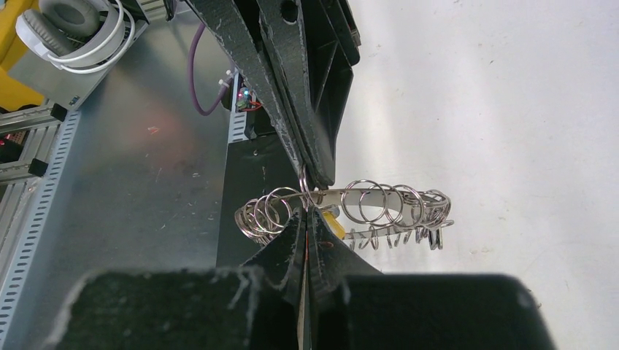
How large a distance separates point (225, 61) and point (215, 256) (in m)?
0.349

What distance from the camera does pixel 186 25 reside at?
641mm

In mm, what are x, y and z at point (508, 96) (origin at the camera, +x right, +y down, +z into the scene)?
(259, -106, 408)

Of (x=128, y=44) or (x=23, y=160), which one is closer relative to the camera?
(x=23, y=160)

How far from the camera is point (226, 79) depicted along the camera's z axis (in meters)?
0.545

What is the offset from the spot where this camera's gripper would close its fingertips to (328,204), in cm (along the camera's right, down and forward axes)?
(1.1, -0.3, 2.0)

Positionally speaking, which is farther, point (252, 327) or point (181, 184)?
point (181, 184)

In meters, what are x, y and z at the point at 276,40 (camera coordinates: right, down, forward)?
(-0.015, -0.063, 0.143)

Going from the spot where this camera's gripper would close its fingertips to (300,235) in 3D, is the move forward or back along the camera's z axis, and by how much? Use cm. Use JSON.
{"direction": "back", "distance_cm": 4.4}

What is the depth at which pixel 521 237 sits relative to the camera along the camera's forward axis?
1.114 feet

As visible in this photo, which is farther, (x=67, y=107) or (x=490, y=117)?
(x=67, y=107)

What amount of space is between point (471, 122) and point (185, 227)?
0.416 meters

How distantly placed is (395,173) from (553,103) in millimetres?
214

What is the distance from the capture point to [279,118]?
15.5 centimetres

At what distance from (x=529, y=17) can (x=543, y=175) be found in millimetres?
248

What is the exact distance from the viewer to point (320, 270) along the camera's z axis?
0.253 feet

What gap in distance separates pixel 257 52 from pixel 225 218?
1.069 feet

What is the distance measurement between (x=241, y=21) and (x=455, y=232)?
321 mm

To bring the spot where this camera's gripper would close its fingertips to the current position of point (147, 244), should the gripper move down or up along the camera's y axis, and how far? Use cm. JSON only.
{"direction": "down", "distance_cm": 7.9}

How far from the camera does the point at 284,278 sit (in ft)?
0.230

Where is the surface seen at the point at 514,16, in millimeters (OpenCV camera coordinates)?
(298, -235, 455)

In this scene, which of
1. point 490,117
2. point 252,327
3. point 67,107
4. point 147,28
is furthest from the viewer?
point 147,28

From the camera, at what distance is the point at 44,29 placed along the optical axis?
1.962ft

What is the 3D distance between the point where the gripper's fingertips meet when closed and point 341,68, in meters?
0.094

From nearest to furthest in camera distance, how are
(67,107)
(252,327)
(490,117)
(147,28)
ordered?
1. (252,327)
2. (490,117)
3. (67,107)
4. (147,28)

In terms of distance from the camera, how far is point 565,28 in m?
0.427

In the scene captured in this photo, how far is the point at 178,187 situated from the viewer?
0.482 m
